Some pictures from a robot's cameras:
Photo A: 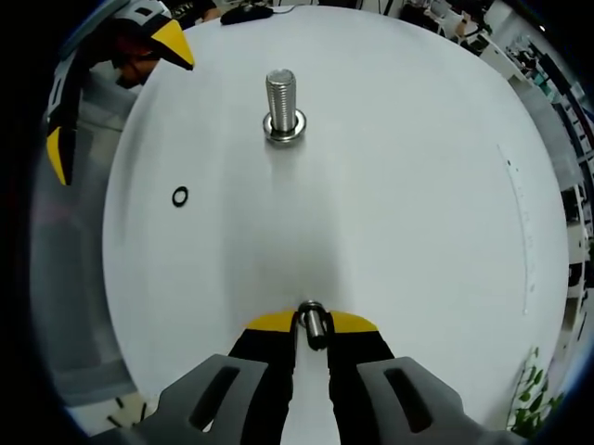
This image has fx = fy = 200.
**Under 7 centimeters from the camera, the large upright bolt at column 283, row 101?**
Nope

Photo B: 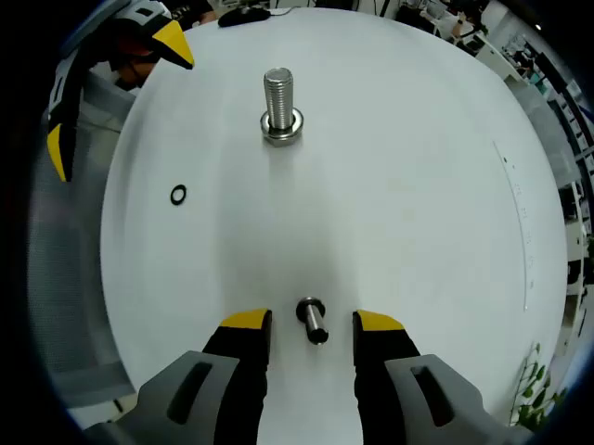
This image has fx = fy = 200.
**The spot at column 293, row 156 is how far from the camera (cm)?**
I'd say 15.7 centimeters.

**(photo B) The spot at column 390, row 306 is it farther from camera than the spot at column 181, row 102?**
Nope

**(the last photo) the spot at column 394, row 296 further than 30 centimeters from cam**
Nope

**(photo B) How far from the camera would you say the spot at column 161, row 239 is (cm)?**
I'd say 14.0 centimeters.

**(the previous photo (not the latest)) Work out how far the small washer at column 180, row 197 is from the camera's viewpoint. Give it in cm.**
About 14.8 centimeters.

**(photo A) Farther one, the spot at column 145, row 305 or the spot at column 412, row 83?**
The spot at column 412, row 83 sits farther back.

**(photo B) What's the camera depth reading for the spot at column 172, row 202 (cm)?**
I'd say 14.5 centimeters.

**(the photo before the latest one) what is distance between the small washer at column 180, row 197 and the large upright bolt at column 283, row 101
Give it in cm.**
Somewhere around 11.7 centimeters.

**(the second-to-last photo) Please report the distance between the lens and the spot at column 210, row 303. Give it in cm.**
It's roughly 13.4 centimeters from the lens.

